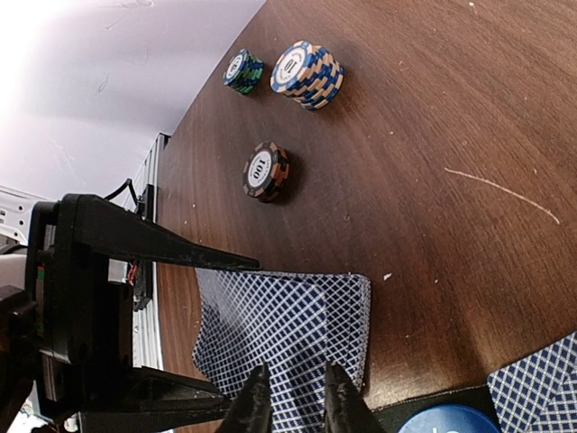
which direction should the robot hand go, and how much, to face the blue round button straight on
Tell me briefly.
That's 5.7 centimeters right and 1.7 centimeters down.

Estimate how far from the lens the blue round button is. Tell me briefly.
The camera is 8.6 centimeters from the blue round button.

